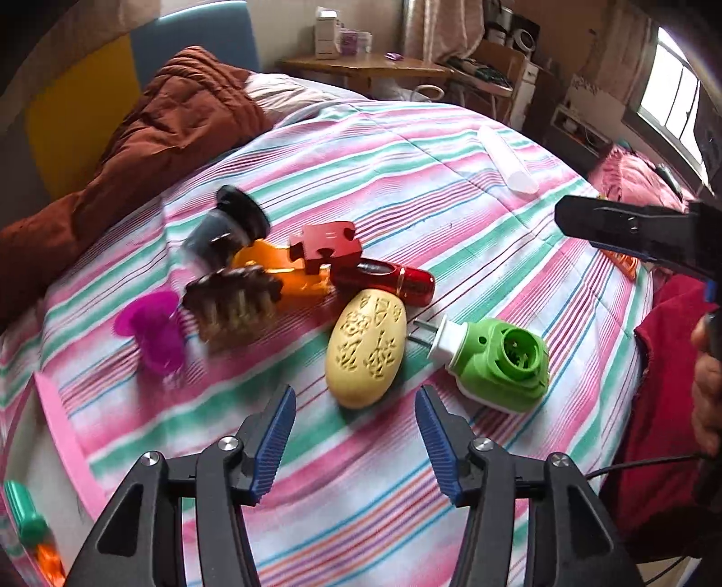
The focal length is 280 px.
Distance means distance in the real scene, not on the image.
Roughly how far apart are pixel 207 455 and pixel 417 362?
0.134 metres

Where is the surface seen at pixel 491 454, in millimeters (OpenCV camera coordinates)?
(40, 41, 68)

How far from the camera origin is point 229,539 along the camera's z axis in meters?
0.040

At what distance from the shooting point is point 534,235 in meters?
0.244

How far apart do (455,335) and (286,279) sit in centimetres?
11.3

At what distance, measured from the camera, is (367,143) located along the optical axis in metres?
0.316

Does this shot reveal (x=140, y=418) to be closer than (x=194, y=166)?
Yes

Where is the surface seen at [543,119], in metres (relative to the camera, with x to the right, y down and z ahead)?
(1.471, -1.531, 1.372)

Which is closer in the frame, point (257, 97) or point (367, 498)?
point (367, 498)

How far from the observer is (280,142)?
306mm

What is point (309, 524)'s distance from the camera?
118 mm

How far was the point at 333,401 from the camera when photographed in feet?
0.516

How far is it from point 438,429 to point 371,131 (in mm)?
395

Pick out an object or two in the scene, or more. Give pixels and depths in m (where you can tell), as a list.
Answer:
- black cup [228,224]: 0.174 m
- red cylinder [384,278]: 0.180 m
- brown comb-like clip [233,298]: 0.137 m
- pink-rimmed white tray [58,434]

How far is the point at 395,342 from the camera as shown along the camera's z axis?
0.155m

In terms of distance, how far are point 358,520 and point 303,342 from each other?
11.5 cm

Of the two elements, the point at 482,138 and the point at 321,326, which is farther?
the point at 482,138

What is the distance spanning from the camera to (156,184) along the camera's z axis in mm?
247
